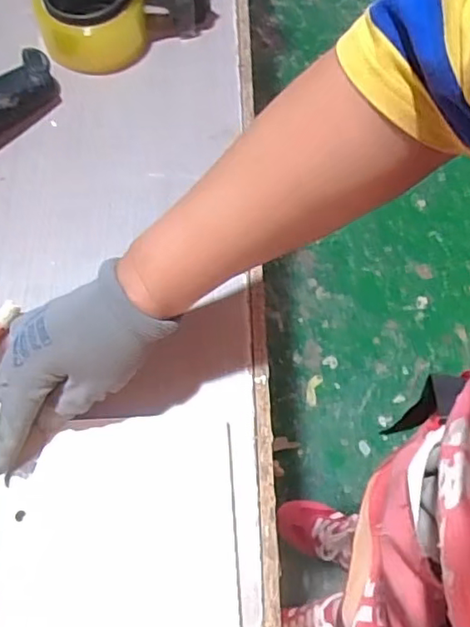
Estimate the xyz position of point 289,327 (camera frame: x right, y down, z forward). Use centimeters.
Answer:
(12.3, 3.2, 135.6)

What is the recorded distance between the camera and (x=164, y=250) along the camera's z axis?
345 mm

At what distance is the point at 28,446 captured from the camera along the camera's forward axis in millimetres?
382

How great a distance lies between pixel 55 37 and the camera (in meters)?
0.542

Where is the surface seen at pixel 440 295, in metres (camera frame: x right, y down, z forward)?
(0.482, -0.042, 1.419)

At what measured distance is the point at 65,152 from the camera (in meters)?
0.526

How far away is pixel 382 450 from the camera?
1.242 m

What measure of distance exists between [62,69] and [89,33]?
46 millimetres

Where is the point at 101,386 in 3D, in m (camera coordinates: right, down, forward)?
(-0.084, 0.046, 0.367)

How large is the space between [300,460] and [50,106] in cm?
88.8

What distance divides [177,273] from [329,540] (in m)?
0.883

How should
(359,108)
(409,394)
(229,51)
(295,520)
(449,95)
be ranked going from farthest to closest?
(409,394) > (295,520) > (229,51) > (359,108) > (449,95)

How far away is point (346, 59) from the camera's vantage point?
0.295 meters

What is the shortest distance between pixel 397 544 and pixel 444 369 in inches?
39.04

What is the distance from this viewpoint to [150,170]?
52.3cm

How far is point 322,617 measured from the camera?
102.5 cm

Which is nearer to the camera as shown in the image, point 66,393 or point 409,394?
point 66,393

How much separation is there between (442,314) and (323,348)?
0.300 meters

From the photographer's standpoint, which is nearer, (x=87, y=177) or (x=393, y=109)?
(x=393, y=109)

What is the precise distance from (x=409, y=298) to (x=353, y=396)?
289mm

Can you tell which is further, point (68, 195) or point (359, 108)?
point (68, 195)

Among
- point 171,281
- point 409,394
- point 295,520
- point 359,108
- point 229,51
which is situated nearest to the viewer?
point 359,108

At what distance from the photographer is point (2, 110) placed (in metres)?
0.506
